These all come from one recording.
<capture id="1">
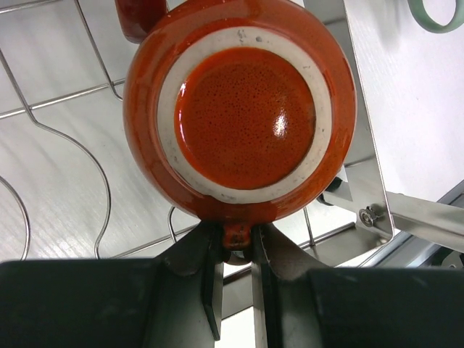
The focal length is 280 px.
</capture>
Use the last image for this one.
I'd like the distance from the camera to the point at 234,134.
0.090 meters.
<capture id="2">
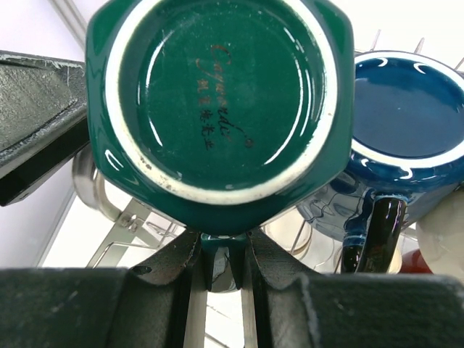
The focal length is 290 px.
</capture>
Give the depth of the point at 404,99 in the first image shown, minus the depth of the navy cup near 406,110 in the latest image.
0.098 meters.
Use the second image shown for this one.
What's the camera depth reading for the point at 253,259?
0.083 meters.
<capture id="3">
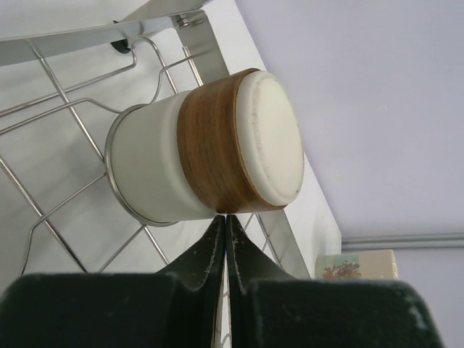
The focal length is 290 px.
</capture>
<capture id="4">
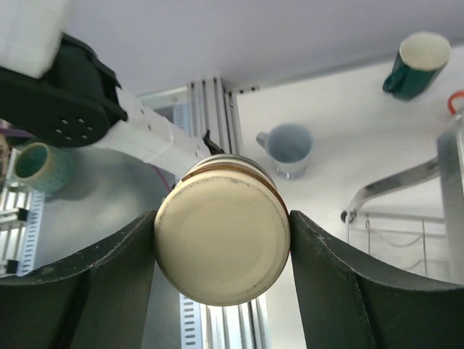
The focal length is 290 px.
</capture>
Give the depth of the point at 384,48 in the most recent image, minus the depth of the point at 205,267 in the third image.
0.606 meters.
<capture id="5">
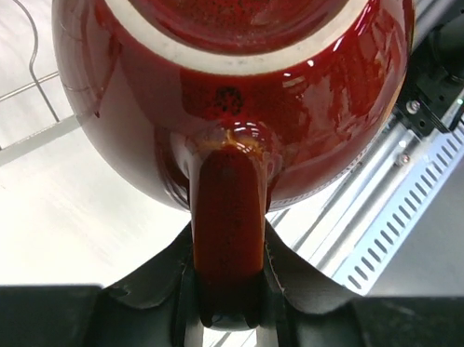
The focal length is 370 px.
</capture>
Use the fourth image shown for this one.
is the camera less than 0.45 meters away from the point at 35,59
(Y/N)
Y.
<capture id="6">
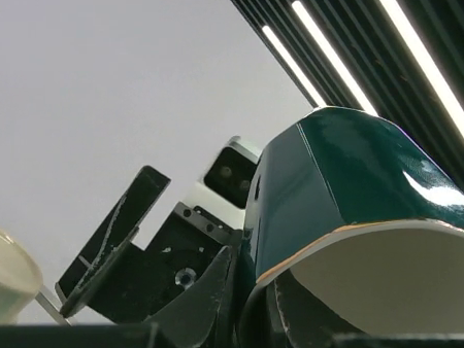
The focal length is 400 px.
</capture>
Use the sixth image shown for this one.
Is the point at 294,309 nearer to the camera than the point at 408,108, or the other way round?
The point at 294,309.
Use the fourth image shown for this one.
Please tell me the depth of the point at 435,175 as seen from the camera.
0.302 meters.
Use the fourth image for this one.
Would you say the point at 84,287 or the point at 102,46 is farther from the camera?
The point at 102,46.
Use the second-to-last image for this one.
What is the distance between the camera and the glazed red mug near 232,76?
0.079 meters.
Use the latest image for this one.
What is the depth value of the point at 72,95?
0.810 meters.
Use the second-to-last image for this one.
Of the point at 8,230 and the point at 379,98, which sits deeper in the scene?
The point at 8,230.
